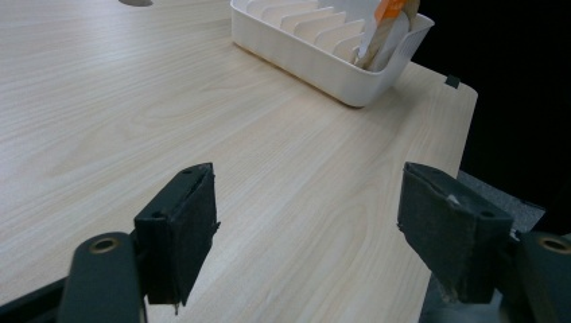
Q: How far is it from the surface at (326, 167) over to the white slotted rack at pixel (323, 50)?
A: 13.8 centimeters
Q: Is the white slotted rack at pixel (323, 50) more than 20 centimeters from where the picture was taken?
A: Yes
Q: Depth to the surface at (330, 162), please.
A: 26.5 centimeters
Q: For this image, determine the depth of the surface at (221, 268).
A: 17.1 centimeters
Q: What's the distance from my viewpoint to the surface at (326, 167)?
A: 25.8 centimeters
